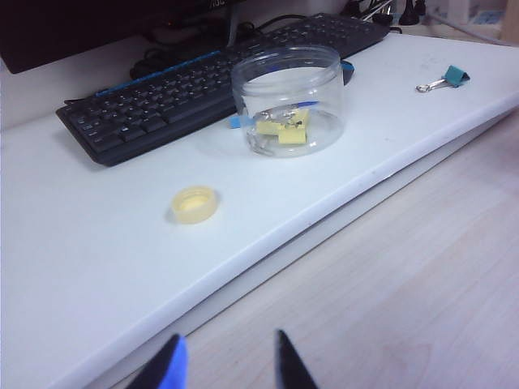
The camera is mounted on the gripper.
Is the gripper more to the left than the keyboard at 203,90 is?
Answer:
Nope.
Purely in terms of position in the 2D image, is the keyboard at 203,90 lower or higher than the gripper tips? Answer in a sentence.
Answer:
In the 2D image, the keyboard at 203,90 appears higher than the gripper tips.
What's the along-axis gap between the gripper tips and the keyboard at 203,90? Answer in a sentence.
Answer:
In the gripper's forward direction, the gap from the tips to the keyboard at 203,90 measures 37.4 centimetres.
